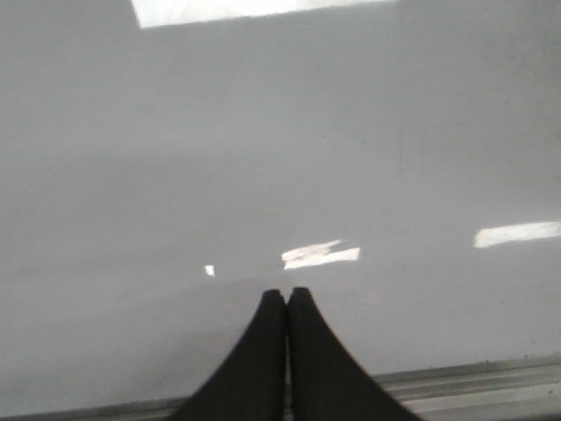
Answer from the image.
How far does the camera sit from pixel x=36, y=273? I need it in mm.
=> 161
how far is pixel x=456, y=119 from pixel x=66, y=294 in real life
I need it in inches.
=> 6
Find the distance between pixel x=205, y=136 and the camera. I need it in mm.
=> 163
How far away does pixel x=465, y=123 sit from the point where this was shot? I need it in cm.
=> 17
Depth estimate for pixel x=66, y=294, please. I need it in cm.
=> 16
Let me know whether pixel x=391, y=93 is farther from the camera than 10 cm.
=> Yes.
